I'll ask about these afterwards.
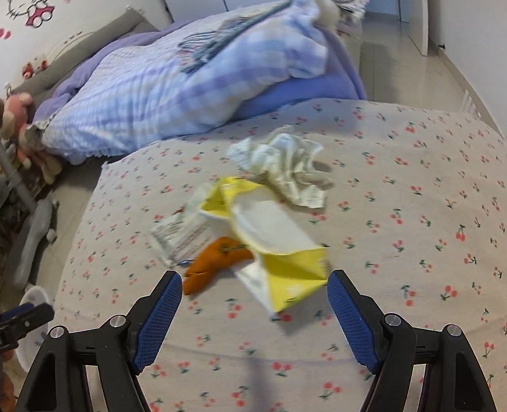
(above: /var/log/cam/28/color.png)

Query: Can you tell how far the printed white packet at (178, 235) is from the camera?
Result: Around 23cm
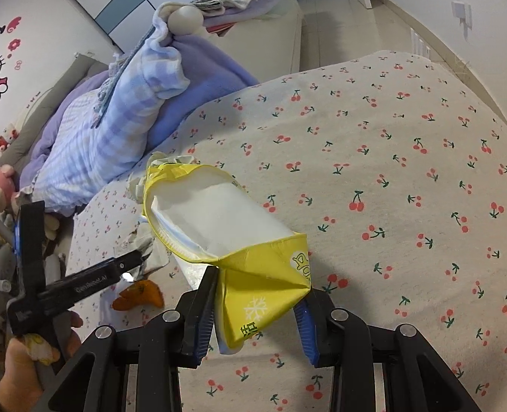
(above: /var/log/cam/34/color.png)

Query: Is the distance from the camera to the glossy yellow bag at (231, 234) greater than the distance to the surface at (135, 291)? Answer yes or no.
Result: No
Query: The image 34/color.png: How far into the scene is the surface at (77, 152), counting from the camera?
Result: Around 47cm
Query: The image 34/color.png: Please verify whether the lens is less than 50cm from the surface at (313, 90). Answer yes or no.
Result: Yes
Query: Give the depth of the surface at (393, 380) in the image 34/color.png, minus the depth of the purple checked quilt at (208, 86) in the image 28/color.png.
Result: -23cm
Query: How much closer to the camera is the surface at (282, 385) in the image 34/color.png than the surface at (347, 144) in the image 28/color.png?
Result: 13cm
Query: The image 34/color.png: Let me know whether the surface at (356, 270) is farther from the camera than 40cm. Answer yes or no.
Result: No
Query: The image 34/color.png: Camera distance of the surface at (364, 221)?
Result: Around 16cm
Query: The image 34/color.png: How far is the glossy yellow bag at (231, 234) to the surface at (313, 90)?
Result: Around 22cm
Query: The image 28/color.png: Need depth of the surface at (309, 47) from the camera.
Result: Around 22cm
